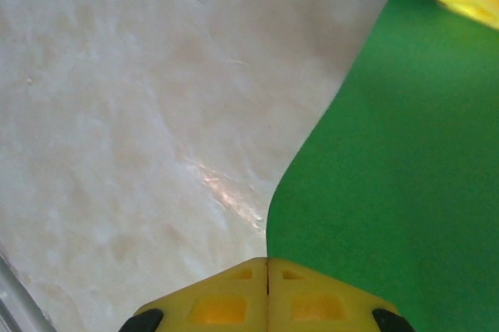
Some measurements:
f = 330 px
fingertip approach distance the paper at <415, 165>: 20 millimeters
fingertip-to-paper at <415, 165> lateral offset: 46 millimeters to the right
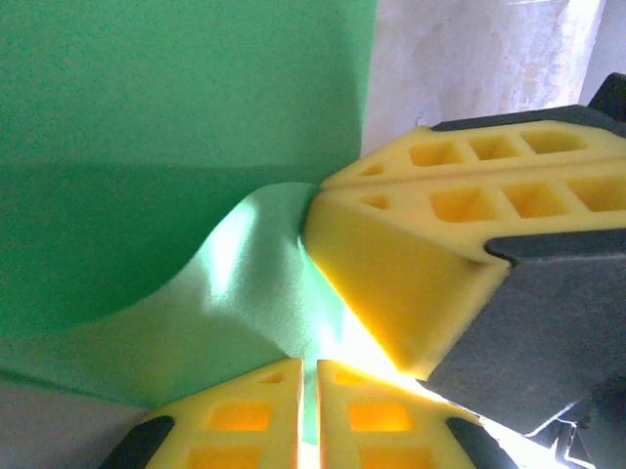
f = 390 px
fingertip-to-paper at <176, 117> lateral offset: 20 millimeters to the left
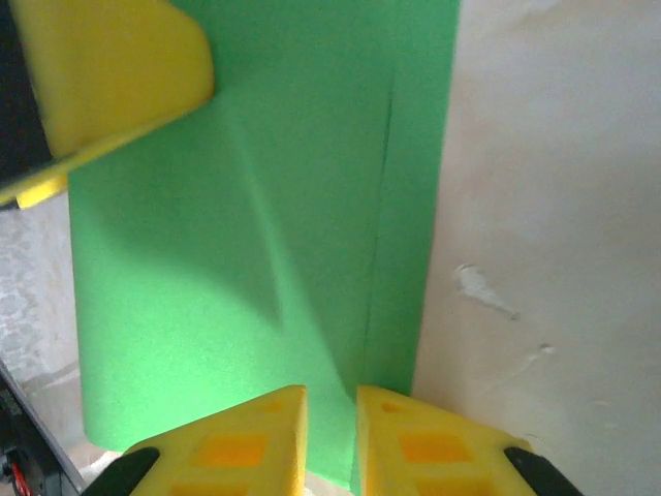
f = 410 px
fingertip-to-sheet at <257, 238> lateral offset: 19 millimeters to the left
